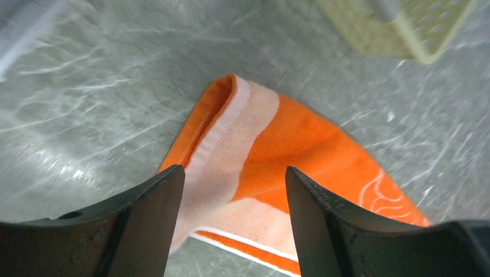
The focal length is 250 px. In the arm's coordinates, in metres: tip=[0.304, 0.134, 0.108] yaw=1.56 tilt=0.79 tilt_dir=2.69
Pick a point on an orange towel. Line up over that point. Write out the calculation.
Orange towel: pixel (251, 134)
Where the gripper would land: (201, 143)
Offset right in the image ≈ 0.049 m
Offset up in the image ≈ 0.007 m
Image right, in the arm's axes = (cos(yaw), sin(yaw)) = (cos(1.56), sin(1.56)) = (0.011, 1.000)
Image up, in the arm's axes = (-sin(yaw), cos(yaw)) = (-1.000, 0.011)
Move = offset right × image right + offset up × image up = 0.049 × (0.011, 1.000) + 0.007 × (-1.000, 0.011) = (-0.006, 0.049) m
Target = tip + move = (0.304, 0.134) + (-0.006, 0.049) = (0.298, 0.183) m
Distance to move = √((-0.006)² + 0.049²) = 0.049 m
Lined up already (within 0.02 m)? 0.049 ≥ 0.02, so no
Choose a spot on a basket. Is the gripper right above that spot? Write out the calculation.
Basket: pixel (404, 29)
Where the gripper would land: (201, 143)
Offset right in the image ≈ 0.141 m
Offset up in the image ≈ 0.095 m
Image right, in the arm's axes = (cos(yaw), sin(yaw)) = (cos(1.56), sin(1.56)) = (0.011, 1.000)
Image up, in the arm's axes = (-sin(yaw), cos(yaw)) = (-1.000, 0.011)
Move = offset right × image right + offset up × image up = 0.141 × (0.011, 1.000) + 0.095 × (-1.000, 0.011) = (-0.093, 0.142) m
Target = tip + move = (0.304, 0.134) + (-0.093, 0.142) = (0.211, 0.276) m
Distance to move = √((-0.093)² + 0.142²) = 0.170 m
Lined up (within 0.02 m)? 0.170 ≥ 0.02, so no
